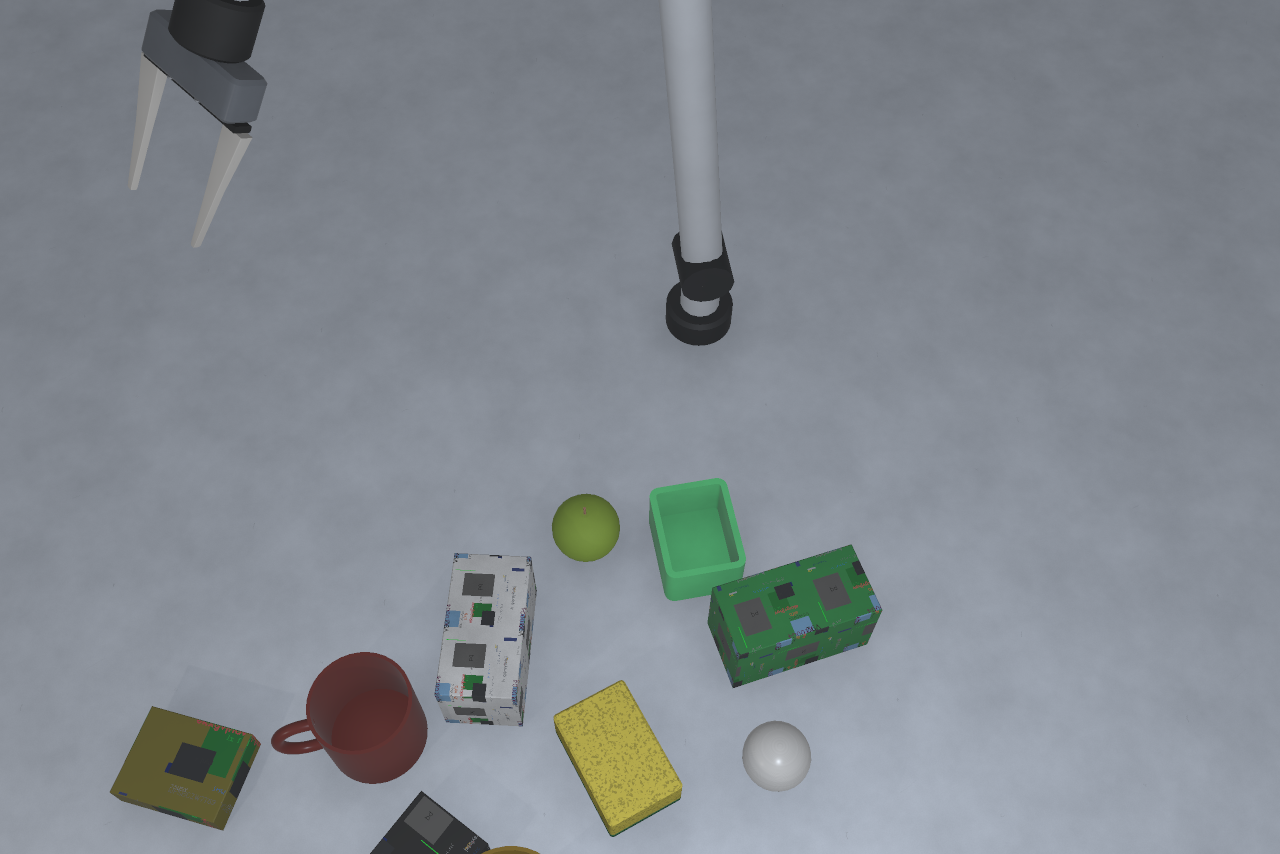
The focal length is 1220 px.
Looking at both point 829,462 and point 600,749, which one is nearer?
point 600,749

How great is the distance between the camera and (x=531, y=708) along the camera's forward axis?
41.51 inches

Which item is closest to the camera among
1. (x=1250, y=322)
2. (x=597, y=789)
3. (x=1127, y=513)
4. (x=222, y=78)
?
(x=222, y=78)

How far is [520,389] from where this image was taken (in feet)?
4.018

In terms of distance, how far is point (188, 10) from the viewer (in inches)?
35.35

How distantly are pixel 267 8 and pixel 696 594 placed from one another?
94.3 cm

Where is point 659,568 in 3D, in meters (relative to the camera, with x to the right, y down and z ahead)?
(0.018, 0.130, 1.118)

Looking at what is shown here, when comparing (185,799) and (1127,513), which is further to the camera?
(1127,513)

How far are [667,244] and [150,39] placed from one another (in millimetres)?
566

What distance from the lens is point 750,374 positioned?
4.053ft

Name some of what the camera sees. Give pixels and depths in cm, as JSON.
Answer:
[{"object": "mug", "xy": [361, 719], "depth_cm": 104.4}, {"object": "ball", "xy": [776, 756], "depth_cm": 97.8}]

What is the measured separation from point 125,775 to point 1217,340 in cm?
111.7

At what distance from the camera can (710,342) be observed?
1.247 m

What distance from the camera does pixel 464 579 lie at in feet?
3.400

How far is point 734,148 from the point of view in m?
1.396

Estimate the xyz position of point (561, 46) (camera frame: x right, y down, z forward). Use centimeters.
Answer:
(-9.6, -46.4, 148.2)

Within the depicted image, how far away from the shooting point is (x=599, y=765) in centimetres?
98.9

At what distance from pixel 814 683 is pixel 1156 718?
29.5cm
